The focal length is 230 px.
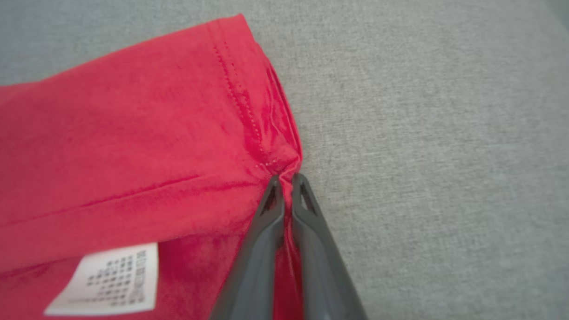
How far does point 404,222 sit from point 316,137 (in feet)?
0.175

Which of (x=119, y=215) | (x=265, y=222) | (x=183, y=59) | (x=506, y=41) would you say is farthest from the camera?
(x=506, y=41)

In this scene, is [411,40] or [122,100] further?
[411,40]

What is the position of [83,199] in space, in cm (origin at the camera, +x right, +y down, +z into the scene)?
(-9.0, 1.8, 9.9)

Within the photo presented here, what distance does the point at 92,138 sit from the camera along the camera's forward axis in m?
0.106

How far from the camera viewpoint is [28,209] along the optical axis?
96mm

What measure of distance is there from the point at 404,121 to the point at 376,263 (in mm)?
69

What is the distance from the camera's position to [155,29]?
129 millimetres

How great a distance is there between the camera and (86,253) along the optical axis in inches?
3.59

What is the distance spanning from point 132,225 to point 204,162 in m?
0.040

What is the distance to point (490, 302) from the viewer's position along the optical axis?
0.297ft

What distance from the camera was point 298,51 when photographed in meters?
0.128

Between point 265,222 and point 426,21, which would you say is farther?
point 426,21

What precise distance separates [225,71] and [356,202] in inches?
3.56

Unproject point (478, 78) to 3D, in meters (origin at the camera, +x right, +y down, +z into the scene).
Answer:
(0.110, -0.046, 0.129)

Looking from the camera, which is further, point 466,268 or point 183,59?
point 183,59

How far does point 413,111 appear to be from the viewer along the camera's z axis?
11.8 centimetres

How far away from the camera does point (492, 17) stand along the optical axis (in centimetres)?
15.0

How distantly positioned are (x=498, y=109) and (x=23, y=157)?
0.794 feet

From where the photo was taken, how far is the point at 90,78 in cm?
11.3

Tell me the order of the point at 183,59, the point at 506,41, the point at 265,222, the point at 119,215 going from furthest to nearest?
the point at 506,41, the point at 183,59, the point at 119,215, the point at 265,222

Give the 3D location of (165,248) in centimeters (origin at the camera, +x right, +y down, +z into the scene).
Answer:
(-4.9, 3.7, 9.3)

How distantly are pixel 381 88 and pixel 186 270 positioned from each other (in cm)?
12.6
